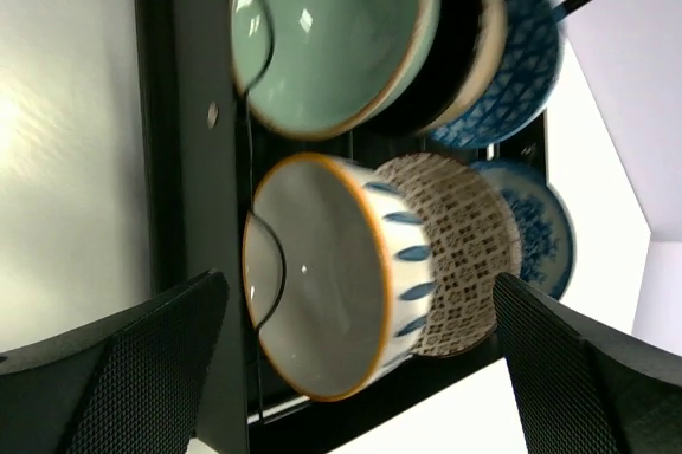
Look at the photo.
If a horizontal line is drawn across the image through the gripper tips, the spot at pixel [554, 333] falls below it.
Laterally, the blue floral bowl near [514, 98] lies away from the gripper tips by 9 cm right.
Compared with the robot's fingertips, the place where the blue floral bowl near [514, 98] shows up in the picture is higher.
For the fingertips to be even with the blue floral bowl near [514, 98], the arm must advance 16 cm.
